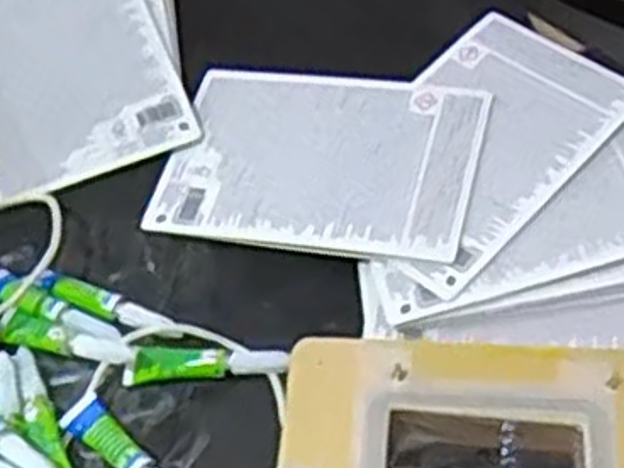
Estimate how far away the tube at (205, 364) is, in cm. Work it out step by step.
Endpoints: (125, 367), (288, 354)
True size ≈ 7.9 cm
Size in the image = √((288 − 125)² + (367 − 354)²) = 164 px
Focal length ≈ 1040 px
Depth = focal length × true size ÷ size in the image = 1040 × 7.9 ÷ 164 = 50.1 cm
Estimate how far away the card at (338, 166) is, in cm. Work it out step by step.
Endpoints: (171, 155), (472, 190)
True size ≈ 16.3 cm
Size in the image = √((472 − 171)² + (190 − 155)²) = 303 px
Depth = focal length × true size ÷ size in the image = 1040 × 16.3 ÷ 303 = 55.9 cm
